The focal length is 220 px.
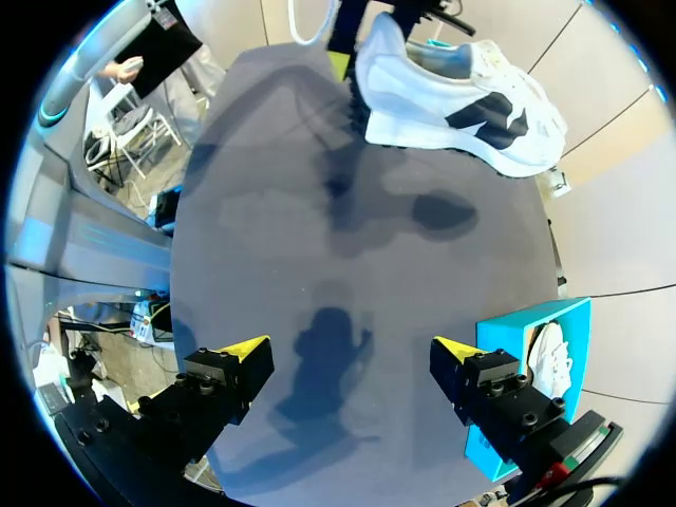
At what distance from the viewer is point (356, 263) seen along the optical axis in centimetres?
39.9

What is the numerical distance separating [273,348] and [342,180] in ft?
1.140

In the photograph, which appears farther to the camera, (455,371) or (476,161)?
(476,161)

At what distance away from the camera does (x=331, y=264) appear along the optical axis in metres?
0.395

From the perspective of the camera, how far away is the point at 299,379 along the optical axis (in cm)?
35.6

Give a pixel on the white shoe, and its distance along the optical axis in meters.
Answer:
[454,95], 0.128 meters

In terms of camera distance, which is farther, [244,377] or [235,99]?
[235,99]

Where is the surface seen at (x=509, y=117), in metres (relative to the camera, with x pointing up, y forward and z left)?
(0.131, 0.135, -0.145)

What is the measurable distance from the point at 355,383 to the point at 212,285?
329 millimetres

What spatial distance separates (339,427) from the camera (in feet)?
1.127

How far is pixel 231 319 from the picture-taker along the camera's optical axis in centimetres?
36.3

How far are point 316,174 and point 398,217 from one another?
0.185m

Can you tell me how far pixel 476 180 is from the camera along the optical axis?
454mm

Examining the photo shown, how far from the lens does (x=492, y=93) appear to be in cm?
11.7

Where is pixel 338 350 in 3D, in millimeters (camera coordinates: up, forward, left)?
(-160, 371, 25)

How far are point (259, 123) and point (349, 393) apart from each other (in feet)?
2.063

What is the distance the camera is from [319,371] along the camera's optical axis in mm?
362

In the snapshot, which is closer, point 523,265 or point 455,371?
point 455,371
